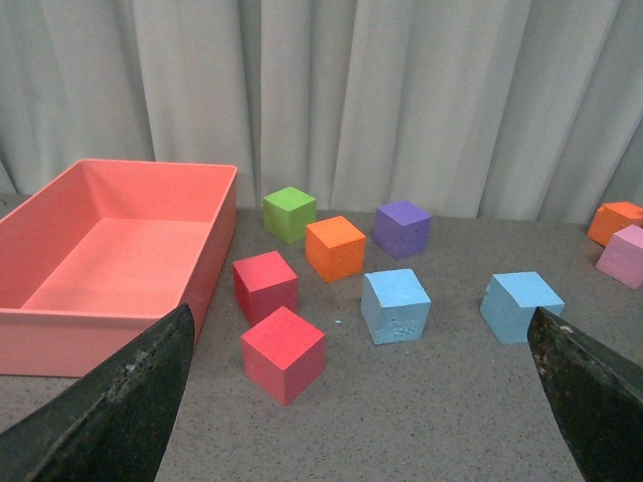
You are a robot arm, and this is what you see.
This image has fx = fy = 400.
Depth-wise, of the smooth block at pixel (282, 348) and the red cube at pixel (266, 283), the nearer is the smooth block.
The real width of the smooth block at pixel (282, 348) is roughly 0.08 m.
